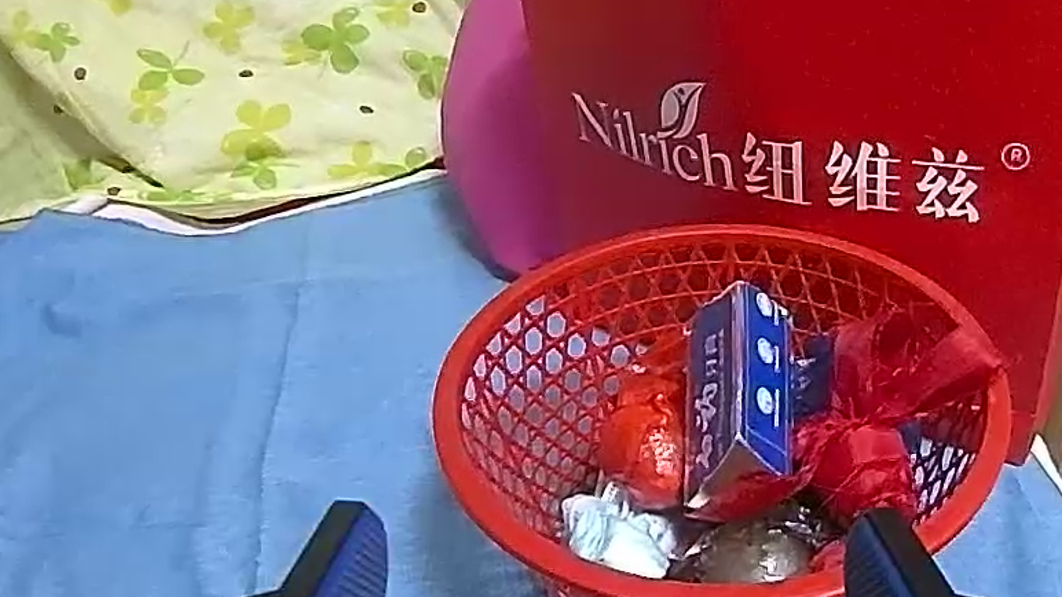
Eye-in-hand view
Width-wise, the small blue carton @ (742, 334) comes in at 4.5 cm.
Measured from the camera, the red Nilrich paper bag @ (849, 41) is 36.1 cm away.
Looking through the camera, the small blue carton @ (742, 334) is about 34.3 cm away.
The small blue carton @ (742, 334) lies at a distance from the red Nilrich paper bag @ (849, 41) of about 14.3 cm.
